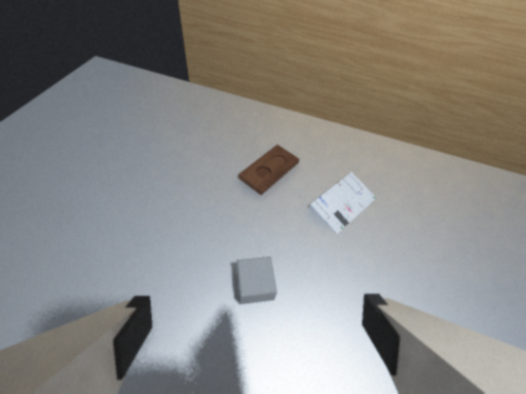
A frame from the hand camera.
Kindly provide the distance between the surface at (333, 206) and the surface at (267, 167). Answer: 0.110 m
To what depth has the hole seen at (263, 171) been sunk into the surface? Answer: 0.006 m
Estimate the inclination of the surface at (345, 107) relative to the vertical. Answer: 0 degrees
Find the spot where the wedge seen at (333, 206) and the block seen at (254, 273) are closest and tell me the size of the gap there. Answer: 0.100 m
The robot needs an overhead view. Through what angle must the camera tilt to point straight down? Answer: 36 degrees
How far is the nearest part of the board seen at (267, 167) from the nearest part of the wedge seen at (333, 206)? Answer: 0.062 m
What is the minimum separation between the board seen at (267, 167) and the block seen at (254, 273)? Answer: 0.105 m
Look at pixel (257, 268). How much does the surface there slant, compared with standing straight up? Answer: 90 degrees
